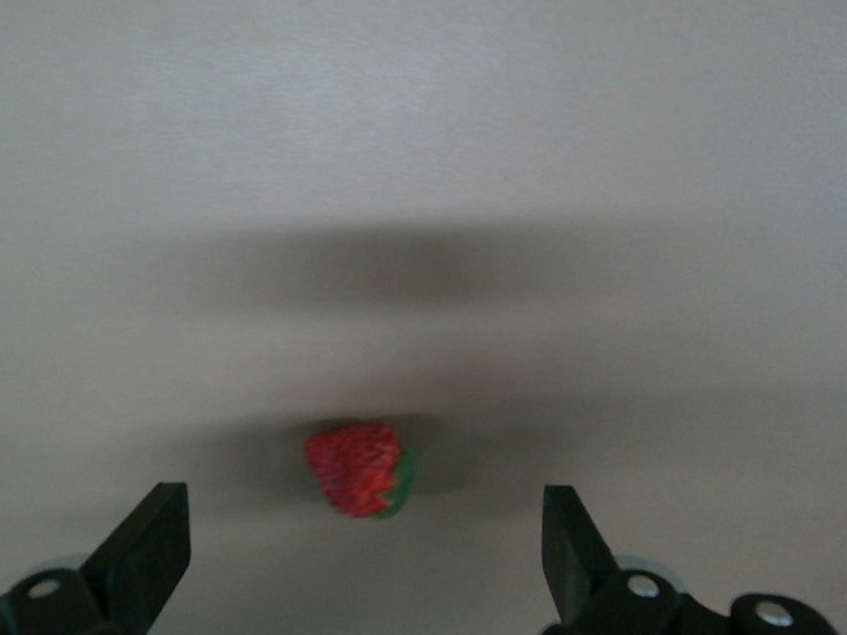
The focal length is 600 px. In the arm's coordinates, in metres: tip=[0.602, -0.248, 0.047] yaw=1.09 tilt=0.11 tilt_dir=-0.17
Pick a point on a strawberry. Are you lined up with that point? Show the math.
Strawberry: pixel (363, 468)
Going straight down, the gripper lands at: (371, 429)
Gap right in the image ≈ -0.002 m
Gap up in the image ≈ -0.009 m
Image right, in the arm's axes = (cos(yaw), sin(yaw)) = (cos(1.09), sin(1.09)) = (0.462, 0.887)
Image up, in the arm's axes = (-sin(yaw), cos(yaw)) = (-0.887, 0.462)
Move = gap right * image right + gap up * image up = -0.002 * (0.462, 0.887) + (-0.009) * (-0.887, 0.462) = (0.007, -0.006) m
Goal = tip + move = (0.602, -0.248) + (0.007, -0.006) = (0.609, -0.254) m
Length of the move = sqrt(0.007^2 + (-0.006)^2) = 0.009 m
Lined up (within 0.02 m)? 0.009 < 0.02, so yes
